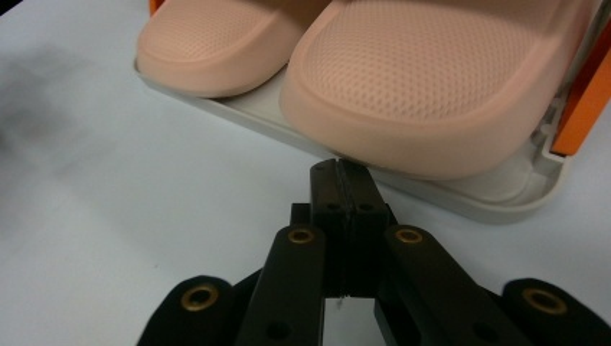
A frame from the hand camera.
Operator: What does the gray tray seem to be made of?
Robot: Plastic
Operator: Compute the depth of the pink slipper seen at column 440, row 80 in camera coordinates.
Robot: 0.102m
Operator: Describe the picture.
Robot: A black robotic gripper points toward a pair of pale pink slippers resting on a light gray rack with orange parts, on a white surface.
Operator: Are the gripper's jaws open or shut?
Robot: Shut
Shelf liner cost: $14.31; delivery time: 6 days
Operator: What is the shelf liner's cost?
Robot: The shelf liner costs $14.31.
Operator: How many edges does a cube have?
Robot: Twelve edges
